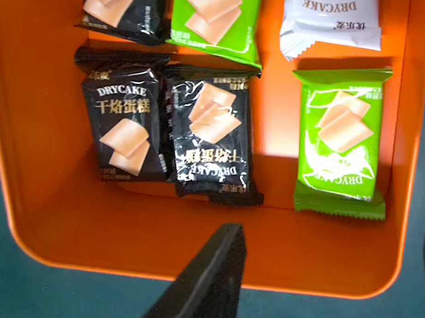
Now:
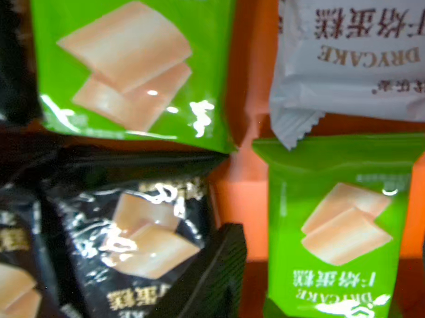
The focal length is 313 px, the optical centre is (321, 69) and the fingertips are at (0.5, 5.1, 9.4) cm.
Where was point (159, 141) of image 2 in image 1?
[222, 57]
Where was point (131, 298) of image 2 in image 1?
[198, 155]
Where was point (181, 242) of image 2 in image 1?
[231, 118]
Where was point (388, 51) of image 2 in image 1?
[339, 3]
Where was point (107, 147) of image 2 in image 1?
[193, 63]
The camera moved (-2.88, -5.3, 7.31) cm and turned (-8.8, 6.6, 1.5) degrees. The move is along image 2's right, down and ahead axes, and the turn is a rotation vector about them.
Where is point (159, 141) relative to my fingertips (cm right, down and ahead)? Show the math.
Same point in image 1: (222, 57)
Lens distortion: small
With the camera's turn undone = (222, 57) rotated by (8.8, -6.6, -1.5) degrees = (177, 10)
Disparity in y = 10 - 141 = -131 px
Pixels from centre = 10 - 69 = -59 px
Depth = (focal length · move down - pixels from centre · move ahead) / disparity = (313 · (-5.3) - (-59) · 7.31) / (-131) = (-1658.9 - (-431.29)) / (-131) = -1227.61 / (-131) = 9.4 cm
Right of the camera ≈ -4.9 cm
Down from the camera ≈ 2.0 cm
Offset = (right, down, depth) - fingertips = (-4.9, 2.0, 9.4) - (0.5, 5.1, 9.4) = (-5.4, -3.1, 0.0) cm
Between the fingers? no
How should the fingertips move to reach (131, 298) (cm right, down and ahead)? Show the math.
Same point in image 1: (198, 155)
Lens distortion: small
With the camera's turn undone = (198, 155) rotated by (8.8, -6.6, -1.5) degrees = (161, 112)
Disparity in y = 112 - 298 = -186 px
Pixels from centre = 112 - 69 = 43 px
Depth = (focal length · move down - pixels from centre · move ahead) / disparity = (313 · (-5.3) - 43 · 7.31) / (-186) = (-1658.9 - 314.33) / (-186) = -1973.23 / (-186) = 10.6 cm
Right of the camera ≈ -6.5 cm
Down from the camera ≈ 7.3 cm
Offset = (right, down, depth) - fingertips = (-6.5, 7.3, 10.6) - (0.5, 5.1, 9.4) = (-7.0, 2.2, 1.2) cm
Between the fingers? no
